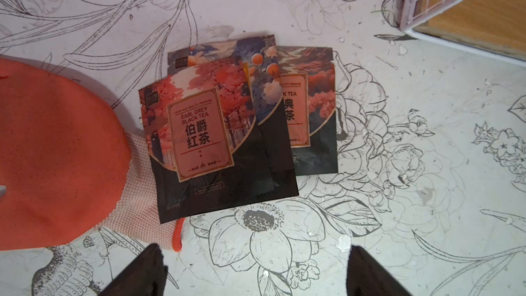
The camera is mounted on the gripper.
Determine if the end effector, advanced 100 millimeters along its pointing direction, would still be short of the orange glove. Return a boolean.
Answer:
false
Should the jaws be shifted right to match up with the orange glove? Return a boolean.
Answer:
false
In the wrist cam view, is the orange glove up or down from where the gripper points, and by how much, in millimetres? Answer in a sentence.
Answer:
The vertical component of the orange glove's offset from the gripper axis, in the wrist image, is 8 millimeters up.
